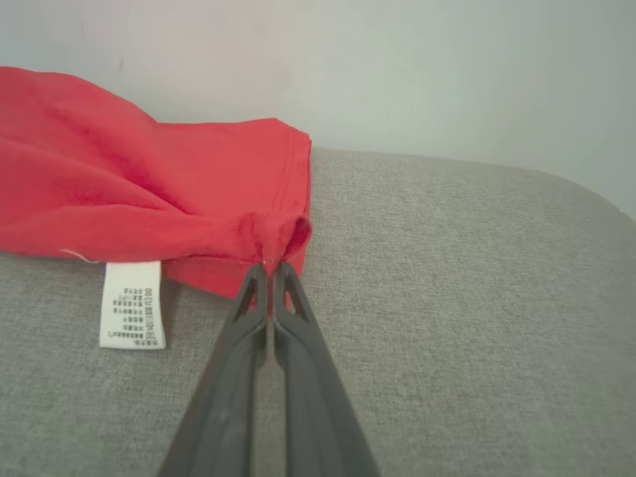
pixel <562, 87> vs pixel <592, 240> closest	pixel <592, 240>
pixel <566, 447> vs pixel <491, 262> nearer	pixel <566, 447>
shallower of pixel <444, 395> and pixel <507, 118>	pixel <444, 395>
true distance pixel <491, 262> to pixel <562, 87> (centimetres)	31.4
